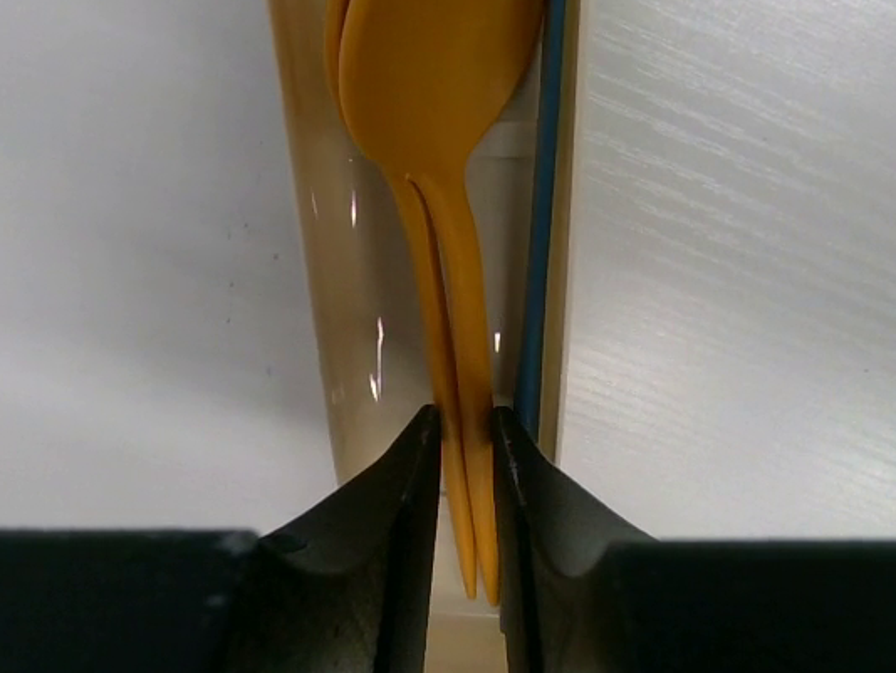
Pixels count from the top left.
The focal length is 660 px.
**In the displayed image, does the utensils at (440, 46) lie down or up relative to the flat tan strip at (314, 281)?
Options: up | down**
up

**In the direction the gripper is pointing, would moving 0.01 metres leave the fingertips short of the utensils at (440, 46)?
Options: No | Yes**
Yes

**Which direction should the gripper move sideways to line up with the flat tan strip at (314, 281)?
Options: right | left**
left

